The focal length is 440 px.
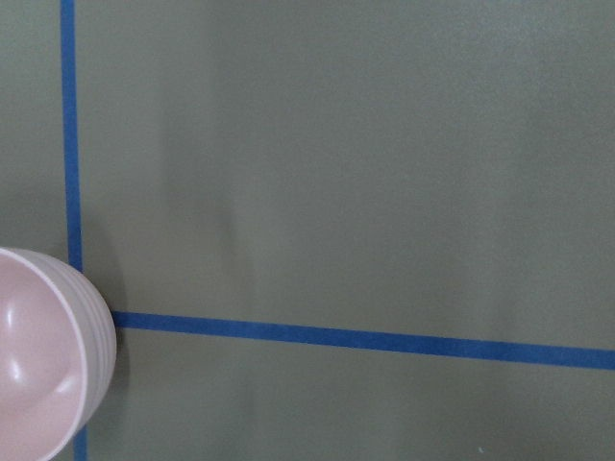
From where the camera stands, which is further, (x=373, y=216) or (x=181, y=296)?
(x=181, y=296)

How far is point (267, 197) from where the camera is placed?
25.2cm

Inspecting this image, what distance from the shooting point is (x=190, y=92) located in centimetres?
25.7

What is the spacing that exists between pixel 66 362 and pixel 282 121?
0.654ft

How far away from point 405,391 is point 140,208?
187 mm

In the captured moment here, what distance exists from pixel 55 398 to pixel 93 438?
0.042 meters

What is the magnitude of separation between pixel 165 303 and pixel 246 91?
13.5 centimetres

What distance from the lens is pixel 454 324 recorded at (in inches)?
9.24

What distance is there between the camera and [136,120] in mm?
266

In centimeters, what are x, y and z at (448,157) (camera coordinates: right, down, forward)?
(7.3, -3.7, 23.0)

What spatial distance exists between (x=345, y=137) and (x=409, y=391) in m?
0.143

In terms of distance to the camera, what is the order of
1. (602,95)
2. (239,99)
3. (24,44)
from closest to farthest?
1. (602,95)
2. (239,99)
3. (24,44)

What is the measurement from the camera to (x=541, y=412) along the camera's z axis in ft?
0.748

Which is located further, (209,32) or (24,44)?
(24,44)

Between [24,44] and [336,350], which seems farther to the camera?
[24,44]

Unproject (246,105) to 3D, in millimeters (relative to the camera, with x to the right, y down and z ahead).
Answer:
(-35, -70, 251)

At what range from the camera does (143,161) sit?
26.6 centimetres

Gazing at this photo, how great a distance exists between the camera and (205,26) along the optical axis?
25.3cm

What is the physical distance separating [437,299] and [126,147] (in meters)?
0.201

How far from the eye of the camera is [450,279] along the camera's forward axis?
0.234m

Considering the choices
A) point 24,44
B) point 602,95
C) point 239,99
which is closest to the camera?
point 602,95

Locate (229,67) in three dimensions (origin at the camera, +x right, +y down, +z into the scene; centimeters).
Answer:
(-4.4, -9.2, 25.1)

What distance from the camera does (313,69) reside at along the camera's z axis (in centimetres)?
24.1
